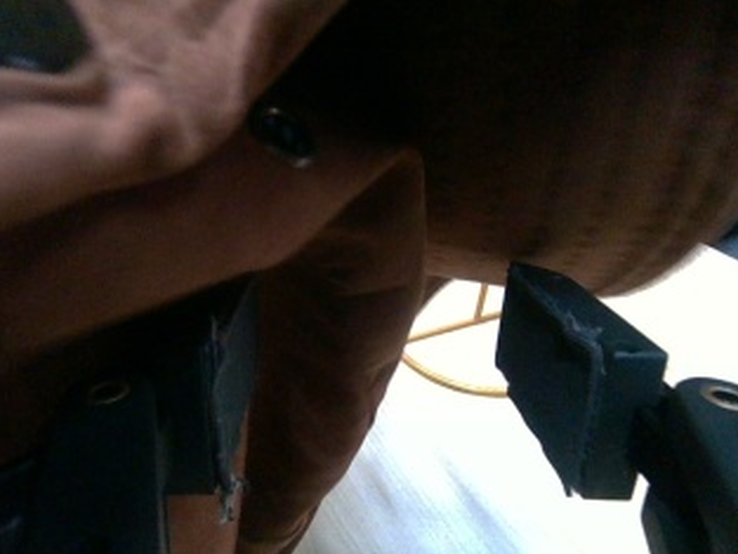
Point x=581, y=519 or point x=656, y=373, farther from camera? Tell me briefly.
The more distant is point x=581, y=519.
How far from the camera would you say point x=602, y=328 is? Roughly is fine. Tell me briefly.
Roughly 8 centimetres from the viewpoint.
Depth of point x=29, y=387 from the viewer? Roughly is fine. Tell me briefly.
Around 7 centimetres.
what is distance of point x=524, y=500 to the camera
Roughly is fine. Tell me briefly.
31 centimetres.
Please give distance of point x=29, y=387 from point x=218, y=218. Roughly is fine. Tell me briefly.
4 centimetres
